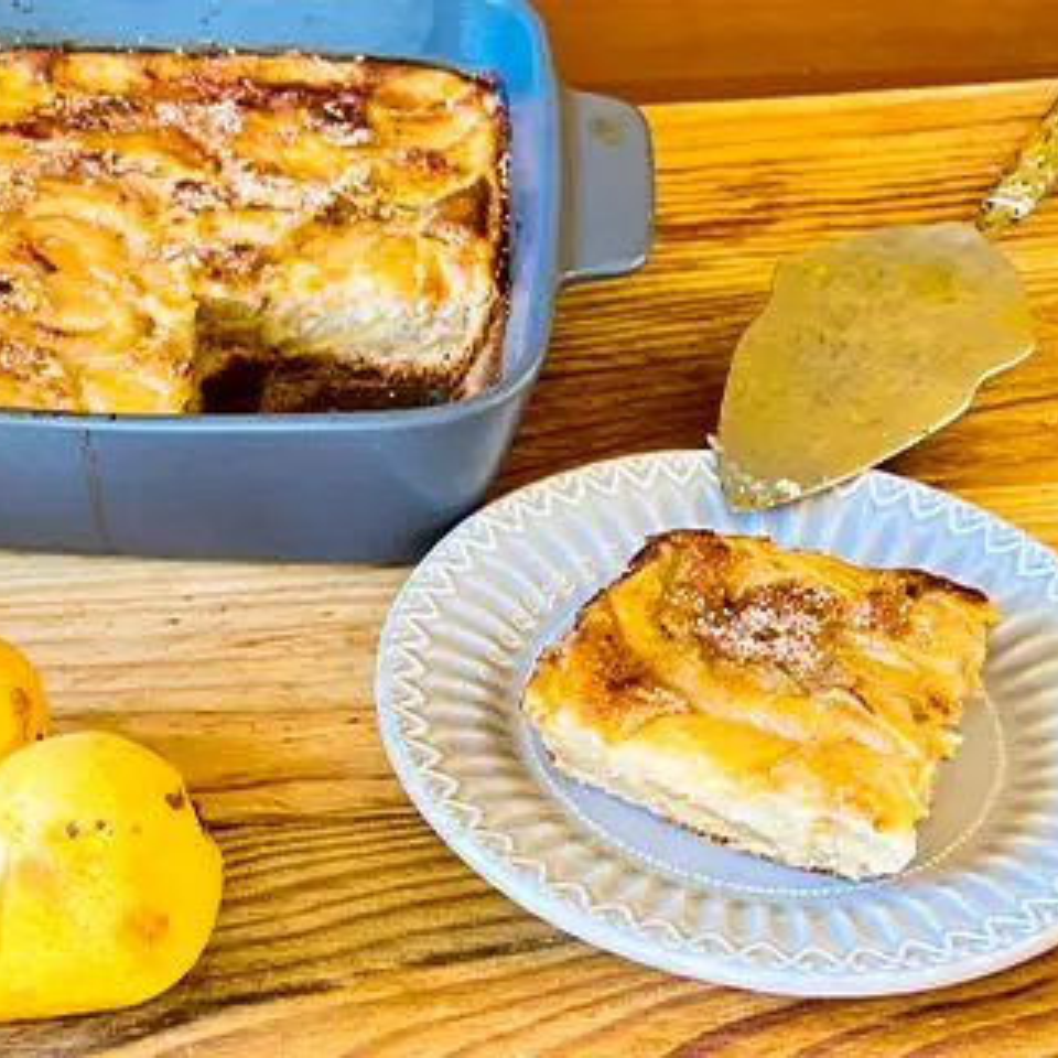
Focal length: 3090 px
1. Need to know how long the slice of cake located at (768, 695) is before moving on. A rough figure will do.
0.11 m
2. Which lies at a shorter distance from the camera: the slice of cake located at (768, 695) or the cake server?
The slice of cake
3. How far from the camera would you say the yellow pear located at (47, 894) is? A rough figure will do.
0.72 m
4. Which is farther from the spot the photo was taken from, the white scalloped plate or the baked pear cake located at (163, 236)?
The baked pear cake
